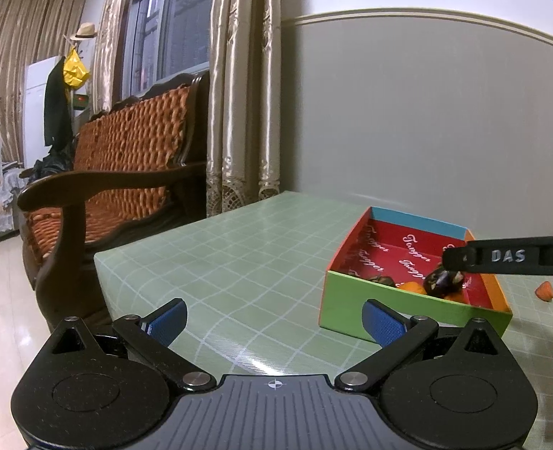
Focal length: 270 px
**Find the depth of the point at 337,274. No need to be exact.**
20 centimeters

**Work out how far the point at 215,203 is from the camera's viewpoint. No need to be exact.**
76 centimeters

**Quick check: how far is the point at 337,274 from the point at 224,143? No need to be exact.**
60 centimeters

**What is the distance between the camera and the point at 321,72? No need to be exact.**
66 centimeters

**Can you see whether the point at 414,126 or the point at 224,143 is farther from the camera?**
the point at 224,143

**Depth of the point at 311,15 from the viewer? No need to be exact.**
62 centimeters

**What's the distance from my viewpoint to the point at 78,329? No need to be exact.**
7 centimeters

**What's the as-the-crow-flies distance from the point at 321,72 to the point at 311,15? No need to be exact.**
21 centimeters

